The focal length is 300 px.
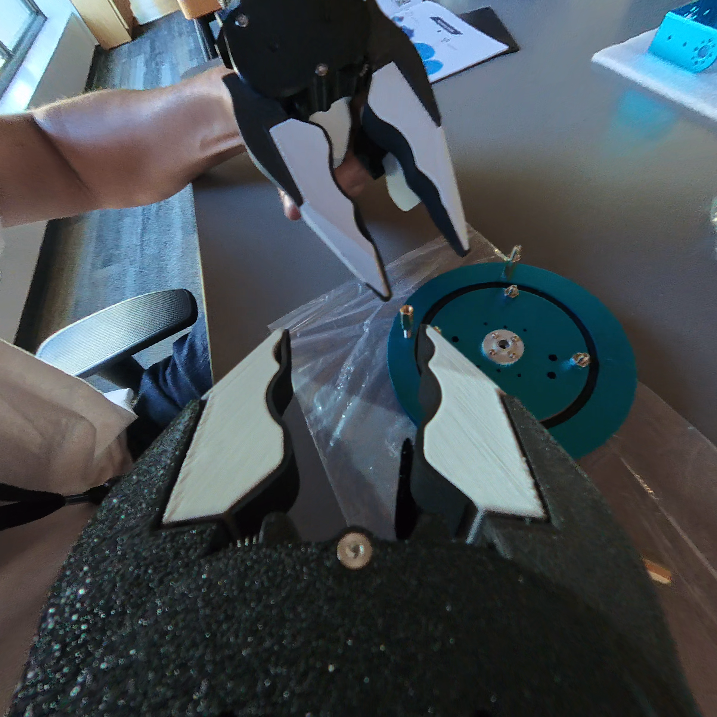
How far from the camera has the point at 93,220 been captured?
5.836 feet

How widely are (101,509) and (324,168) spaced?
0.525 feet

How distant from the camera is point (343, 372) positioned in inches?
7.83

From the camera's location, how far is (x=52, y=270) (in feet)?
5.313

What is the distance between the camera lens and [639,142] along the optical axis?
0.798ft

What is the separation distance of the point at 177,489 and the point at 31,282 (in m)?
2.318

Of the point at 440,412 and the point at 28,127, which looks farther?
the point at 28,127

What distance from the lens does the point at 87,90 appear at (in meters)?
2.700

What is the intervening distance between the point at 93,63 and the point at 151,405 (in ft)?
15.478

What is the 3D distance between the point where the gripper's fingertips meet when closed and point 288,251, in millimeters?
145

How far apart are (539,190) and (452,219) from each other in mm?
140

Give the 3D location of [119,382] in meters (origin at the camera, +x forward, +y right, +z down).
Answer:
(0.472, -0.374, 0.038)

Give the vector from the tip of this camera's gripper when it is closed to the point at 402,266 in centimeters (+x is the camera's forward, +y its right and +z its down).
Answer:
(7.7, 3.4, -5.5)

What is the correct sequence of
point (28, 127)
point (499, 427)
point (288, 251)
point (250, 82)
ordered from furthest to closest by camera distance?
point (28, 127) > point (288, 251) > point (250, 82) > point (499, 427)

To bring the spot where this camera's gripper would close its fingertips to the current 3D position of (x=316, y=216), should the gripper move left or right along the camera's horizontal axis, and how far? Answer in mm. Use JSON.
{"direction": "left", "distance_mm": 21}

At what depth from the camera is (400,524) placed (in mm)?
154

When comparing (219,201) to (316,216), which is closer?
(316,216)

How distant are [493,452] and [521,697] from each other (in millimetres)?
43

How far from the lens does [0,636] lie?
187 millimetres

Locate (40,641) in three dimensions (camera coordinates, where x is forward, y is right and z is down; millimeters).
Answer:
(45, -48, 42)

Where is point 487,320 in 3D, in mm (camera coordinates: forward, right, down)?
(170, 73, -21)

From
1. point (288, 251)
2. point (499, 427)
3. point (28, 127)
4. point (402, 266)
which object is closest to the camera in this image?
point (499, 427)

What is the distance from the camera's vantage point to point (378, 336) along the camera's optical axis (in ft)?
0.676

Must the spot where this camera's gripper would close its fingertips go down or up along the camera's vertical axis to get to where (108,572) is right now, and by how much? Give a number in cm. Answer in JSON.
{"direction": "down", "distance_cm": 5.2}

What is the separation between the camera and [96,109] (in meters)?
0.280

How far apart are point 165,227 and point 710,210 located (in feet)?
6.508

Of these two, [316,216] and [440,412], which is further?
[316,216]
